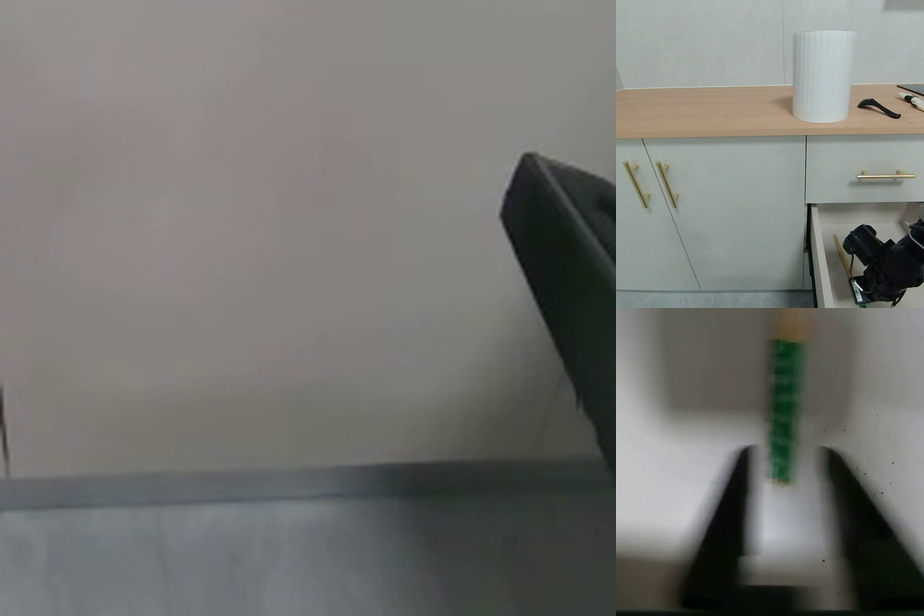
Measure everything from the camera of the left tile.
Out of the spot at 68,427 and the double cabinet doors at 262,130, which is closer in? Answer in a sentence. Of the double cabinet doors at 262,130 and the spot at 68,427, the one nearer the lens is the double cabinet doors at 262,130.
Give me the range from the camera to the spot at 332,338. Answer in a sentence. The camera sees the spot at 332,338 at a depth of 70.0 cm.
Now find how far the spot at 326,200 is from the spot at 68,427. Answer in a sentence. distance from the spot at 68,427 to the spot at 326,200 is roughly 25.1 cm
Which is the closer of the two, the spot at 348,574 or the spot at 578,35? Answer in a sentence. In the depth comparison of the spot at 348,574 and the spot at 578,35, the closer one is the spot at 578,35.
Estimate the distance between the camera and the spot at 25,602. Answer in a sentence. In camera coordinates, the spot at 25,602 has a depth of 76.4 cm.
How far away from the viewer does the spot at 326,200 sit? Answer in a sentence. The depth of the spot at 326,200 is 61.5 cm.
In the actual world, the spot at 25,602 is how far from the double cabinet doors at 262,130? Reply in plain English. Straight-line distance, the spot at 25,602 to the double cabinet doors at 262,130: 43.2 cm.
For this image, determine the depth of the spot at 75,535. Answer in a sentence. Measured from the camera, the spot at 75,535 is 80.9 cm away.
